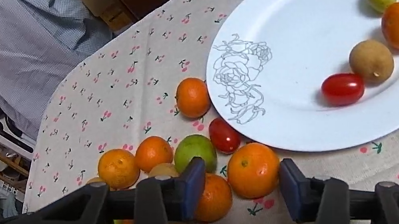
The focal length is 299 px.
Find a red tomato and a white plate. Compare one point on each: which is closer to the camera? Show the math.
Red tomato: pixel (343, 89), depth ≈ 16.9 cm
White plate: pixel (285, 18), depth ≈ 25.6 cm
Depths: 16.9 < 25.6
Answer: red tomato
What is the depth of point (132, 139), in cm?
26.2
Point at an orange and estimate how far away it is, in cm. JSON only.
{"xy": [253, 170], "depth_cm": 16.3}
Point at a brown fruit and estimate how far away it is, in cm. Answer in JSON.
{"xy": [371, 61], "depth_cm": 16.2}
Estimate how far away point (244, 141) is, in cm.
19.9
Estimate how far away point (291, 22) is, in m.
0.250
